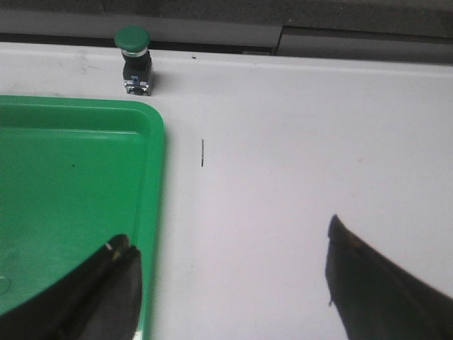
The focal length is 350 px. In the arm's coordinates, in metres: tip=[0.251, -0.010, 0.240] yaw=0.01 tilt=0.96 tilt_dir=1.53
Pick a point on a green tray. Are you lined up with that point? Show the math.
Green tray: at (71, 184)
Spot straight below the gripper: below the picture
Error right in the picture ≈ -0.150 m
Error up in the picture ≈ 0.146 m
Picture right, in the arm's axes = (cos(yaw), sin(yaw)) = (cos(0.01), sin(0.01)) = (1.000, 0.010)
Picture up, in the arm's axes = (-sin(yaw), cos(yaw)) = (-0.010, 1.000)
Move = error right × picture right + error up × picture up = -0.150 × (1.000, 0.010) + 0.146 × (-0.010, 1.000) = (-0.151, 0.144) m
New position = tip + move = (0.251, -0.010) + (-0.151, 0.144) = (0.100, 0.134) m
Distance to move = √((-0.151)² + 0.144²) = 0.209 m
Lined up (within 0.02 m)? 0.209 ≥ 0.02, so no
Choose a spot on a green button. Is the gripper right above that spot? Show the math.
Green button: at (133, 59)
Spot straight below the gripper: below the picture
Error right in the picture ≈ -0.095 m
Error up in the picture ≈ 0.275 m
Picture right, in the arm's axes = (cos(yaw), sin(yaw)) = (cos(0.01), sin(0.01)) = (1.000, 0.010)
Picture up, in the arm's axes = (-sin(yaw), cos(yaw)) = (-0.010, 1.000)
Move = error right × picture right + error up × picture up = -0.095 × (1.000, 0.010) + 0.275 × (-0.010, 1.000) = (-0.098, 0.274) m
New position = tip + move = (0.251, -0.010) + (-0.098, 0.274) = (0.153, 0.264) m
Distance to move = √((-0.098)² + 0.274²) = 0.291 m
Lined up (within 0.02 m)? 0.291 ≥ 0.02, so no
